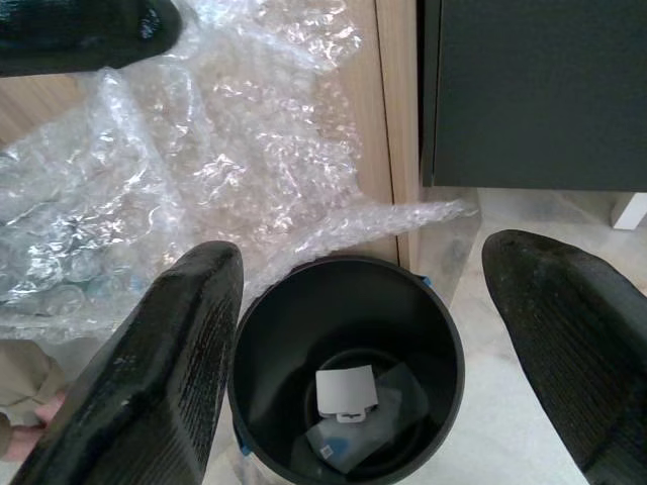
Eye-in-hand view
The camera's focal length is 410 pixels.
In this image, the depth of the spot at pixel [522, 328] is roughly 86 mm.
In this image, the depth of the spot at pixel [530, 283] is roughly 80 mm.
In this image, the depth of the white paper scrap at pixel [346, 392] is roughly 693 mm.
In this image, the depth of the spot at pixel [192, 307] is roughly 67 mm.
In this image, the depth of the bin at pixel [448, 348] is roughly 486 mm.
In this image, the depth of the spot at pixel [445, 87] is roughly 536 mm.
